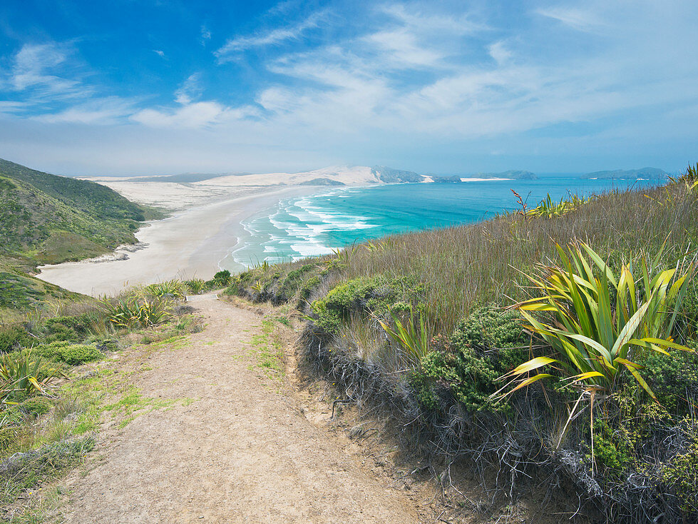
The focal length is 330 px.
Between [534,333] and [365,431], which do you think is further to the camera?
[365,431]

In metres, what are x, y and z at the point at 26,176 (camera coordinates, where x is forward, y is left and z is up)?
(59.36, 57.00, 15.04)

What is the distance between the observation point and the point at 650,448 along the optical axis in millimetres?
1943

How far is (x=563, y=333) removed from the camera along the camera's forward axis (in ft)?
7.56

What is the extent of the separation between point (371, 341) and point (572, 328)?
2.22 meters

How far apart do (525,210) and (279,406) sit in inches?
242

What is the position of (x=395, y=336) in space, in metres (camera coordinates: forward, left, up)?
(3.56, -0.51, -0.82)

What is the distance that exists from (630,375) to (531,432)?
0.77 metres

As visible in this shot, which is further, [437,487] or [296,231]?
[296,231]

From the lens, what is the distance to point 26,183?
133 ft

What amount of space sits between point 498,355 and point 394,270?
2752 mm

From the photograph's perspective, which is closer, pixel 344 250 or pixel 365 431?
pixel 365 431

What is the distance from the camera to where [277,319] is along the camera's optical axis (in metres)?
7.89

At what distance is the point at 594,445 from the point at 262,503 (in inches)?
97.2

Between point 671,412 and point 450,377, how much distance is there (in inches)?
56.2

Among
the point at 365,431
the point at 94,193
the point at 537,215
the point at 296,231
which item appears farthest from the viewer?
the point at 94,193

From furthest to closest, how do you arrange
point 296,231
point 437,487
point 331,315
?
point 296,231
point 331,315
point 437,487

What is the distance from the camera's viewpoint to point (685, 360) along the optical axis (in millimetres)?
2052

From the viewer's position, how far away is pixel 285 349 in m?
6.33

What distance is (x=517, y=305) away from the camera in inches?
108

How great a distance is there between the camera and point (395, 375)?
3.49 metres

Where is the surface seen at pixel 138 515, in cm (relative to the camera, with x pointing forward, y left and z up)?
(254, 160, -193)

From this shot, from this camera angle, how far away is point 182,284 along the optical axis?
14653mm
